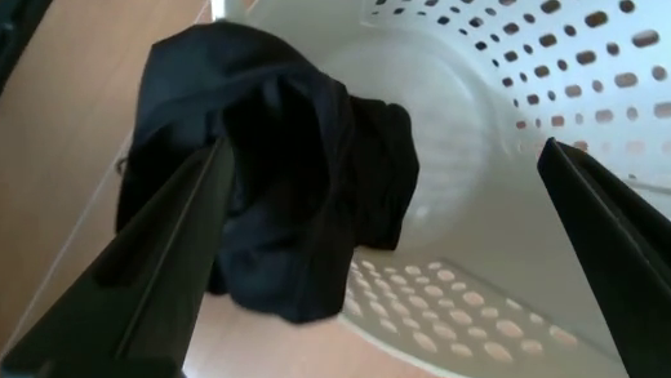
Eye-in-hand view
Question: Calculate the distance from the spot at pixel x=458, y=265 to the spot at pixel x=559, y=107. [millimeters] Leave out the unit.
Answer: 231

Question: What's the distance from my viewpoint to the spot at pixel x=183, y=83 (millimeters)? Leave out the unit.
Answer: 235

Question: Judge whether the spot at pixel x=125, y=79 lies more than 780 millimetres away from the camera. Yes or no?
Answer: no

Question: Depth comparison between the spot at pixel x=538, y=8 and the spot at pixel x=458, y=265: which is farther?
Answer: spot at pixel x=458, y=265

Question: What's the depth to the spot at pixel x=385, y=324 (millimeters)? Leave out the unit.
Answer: 338

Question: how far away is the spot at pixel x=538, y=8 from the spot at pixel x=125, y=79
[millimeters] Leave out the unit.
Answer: 511

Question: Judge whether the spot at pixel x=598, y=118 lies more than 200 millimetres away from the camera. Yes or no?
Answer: yes

